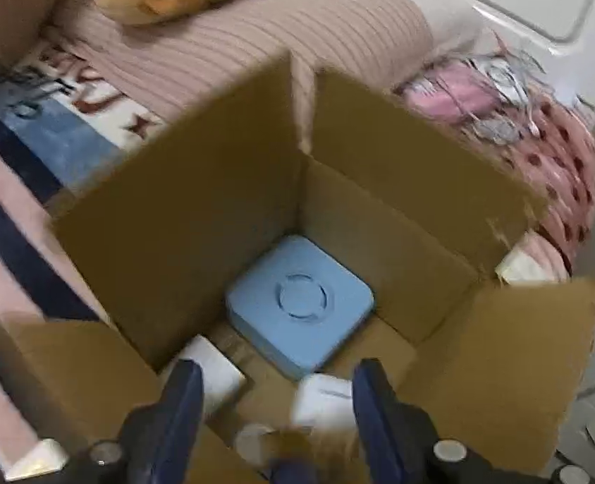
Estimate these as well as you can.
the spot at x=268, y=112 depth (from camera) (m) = 0.221
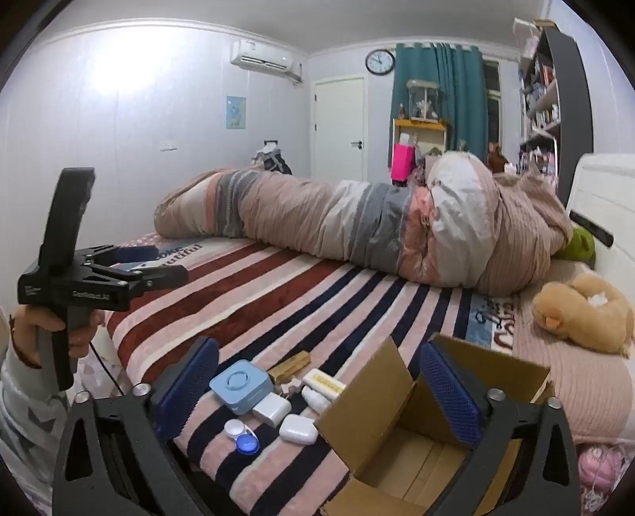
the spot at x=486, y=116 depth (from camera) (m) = 1.828
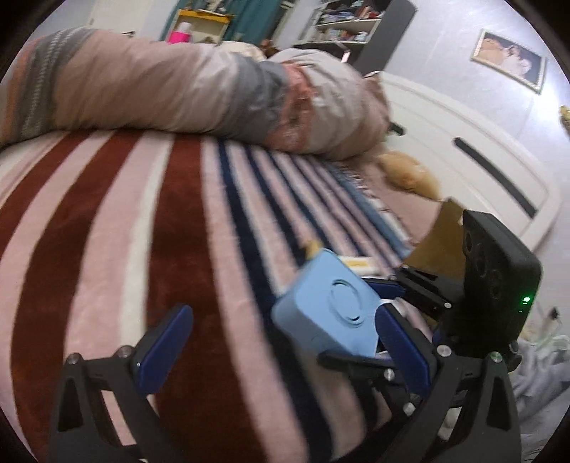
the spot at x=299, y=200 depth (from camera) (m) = 0.429
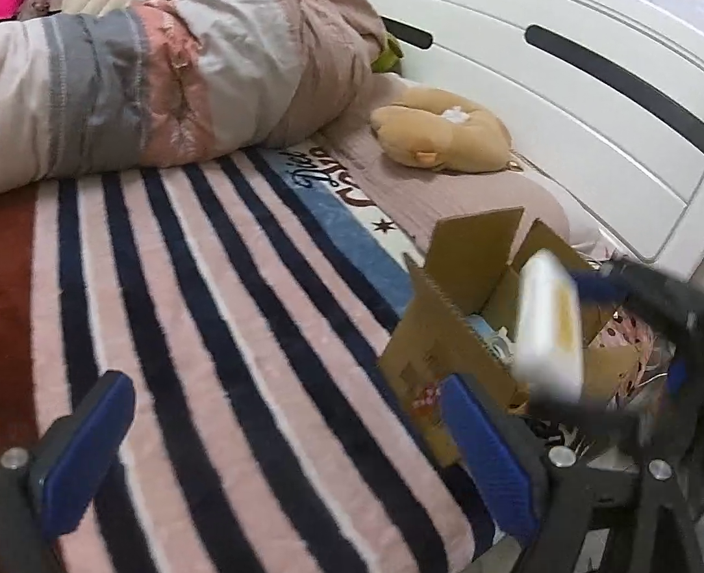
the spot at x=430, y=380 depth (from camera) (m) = 0.351
